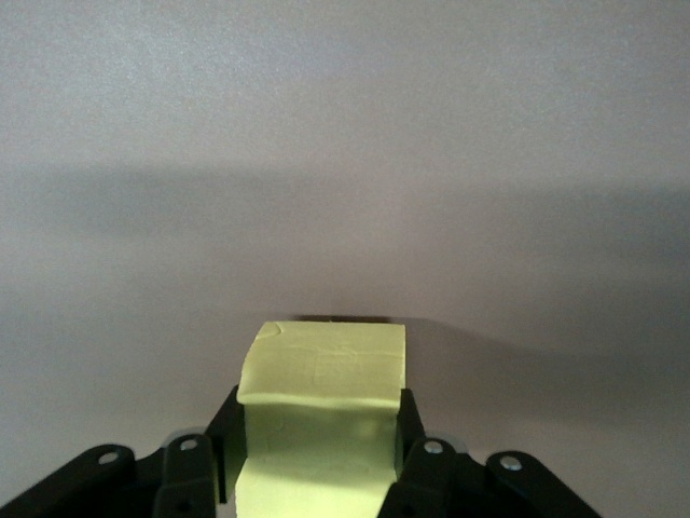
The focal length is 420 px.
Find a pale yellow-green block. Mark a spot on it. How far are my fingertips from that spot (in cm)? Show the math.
Where the fingertips would meet: at (322, 421), depth ≈ 16.4 cm
Pale yellow-green block: at (321, 383), depth ≈ 14.5 cm
Forward = object depth - fingertip depth = 14.5 - 16.4 = -1.9 cm
Right of the fingertips ≈ 0.1 cm
Down from the fingertips ≈ -2.1 cm
Straight-line distance = sqrt(forward^2 + right^2 + down^2) = sqrt((-1.9)^2 + 0.1^2 + (-2.1)^2) = 2.8 cm
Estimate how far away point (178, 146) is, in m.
0.190
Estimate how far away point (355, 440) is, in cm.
13.9
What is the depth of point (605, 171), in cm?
17.1
